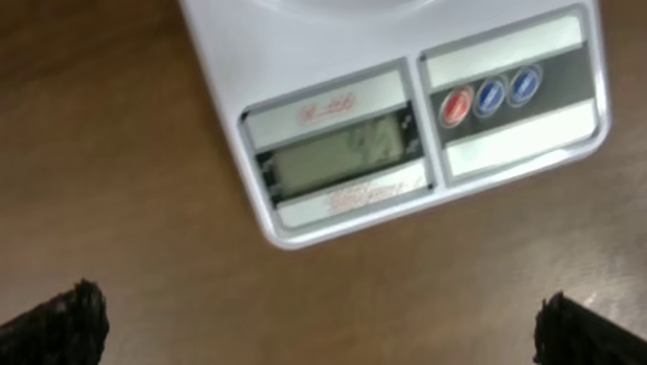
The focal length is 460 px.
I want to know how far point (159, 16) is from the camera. Roughly 19.2 cm from the viewpoint.
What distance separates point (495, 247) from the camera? It's roughly 21.7 cm from the lens.
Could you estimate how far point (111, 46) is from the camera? Maybe 19.4 cm.
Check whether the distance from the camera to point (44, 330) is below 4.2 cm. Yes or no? No
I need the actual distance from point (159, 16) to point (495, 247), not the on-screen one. About 18.3 cm.
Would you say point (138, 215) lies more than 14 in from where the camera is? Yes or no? No
